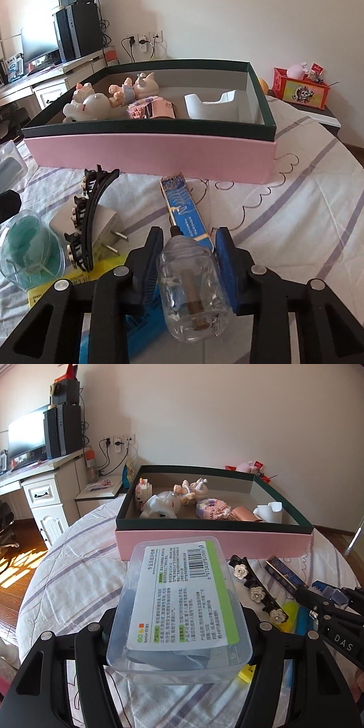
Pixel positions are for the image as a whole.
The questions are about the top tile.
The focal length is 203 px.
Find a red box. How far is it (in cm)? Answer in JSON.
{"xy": [300, 88], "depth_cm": 93.5}
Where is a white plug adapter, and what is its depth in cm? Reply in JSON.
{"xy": [100, 224], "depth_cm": 13.1}
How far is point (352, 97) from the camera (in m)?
1.011
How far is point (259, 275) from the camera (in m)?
0.074
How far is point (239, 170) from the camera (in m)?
0.168
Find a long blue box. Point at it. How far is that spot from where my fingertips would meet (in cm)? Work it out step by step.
Where the fingertips would meet: at (189, 238), depth ~ 12.9 cm
Long blue box: at (185, 211), depth ~ 14.4 cm
Forward = object depth - fingertip depth = 14.4 - 12.9 = 1.5 cm
Right of the fingertips ~ -0.3 cm
Down from the fingertips ~ -1.6 cm
Straight-line distance = sqrt(forward**2 + right**2 + down**2) = sqrt(1.5**2 + (-0.3)**2 + (-1.6)**2) = 2.2 cm
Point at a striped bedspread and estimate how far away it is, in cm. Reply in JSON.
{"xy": [306, 188], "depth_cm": 16.5}
